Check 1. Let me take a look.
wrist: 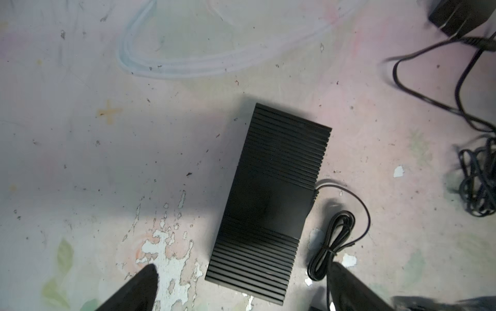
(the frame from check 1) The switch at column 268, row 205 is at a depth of 14.1 cm.
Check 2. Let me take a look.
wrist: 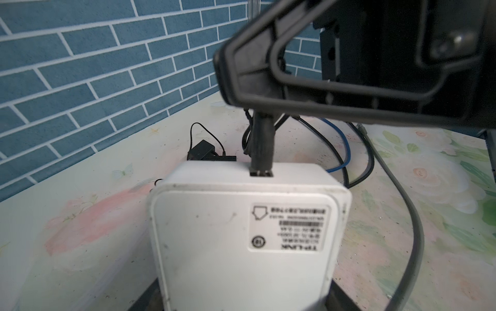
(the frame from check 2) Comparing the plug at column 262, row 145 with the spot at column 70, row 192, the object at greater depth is the spot at column 70, row 192.
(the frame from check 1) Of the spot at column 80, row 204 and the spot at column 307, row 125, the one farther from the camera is the spot at column 80, row 204.
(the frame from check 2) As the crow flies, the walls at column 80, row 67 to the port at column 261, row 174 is 50.1 cm.
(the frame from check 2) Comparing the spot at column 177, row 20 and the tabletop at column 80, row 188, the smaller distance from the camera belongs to the tabletop at column 80, row 188.
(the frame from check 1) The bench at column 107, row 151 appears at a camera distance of 16.9 cm.
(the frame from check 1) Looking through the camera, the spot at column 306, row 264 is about 16.7 cm away.
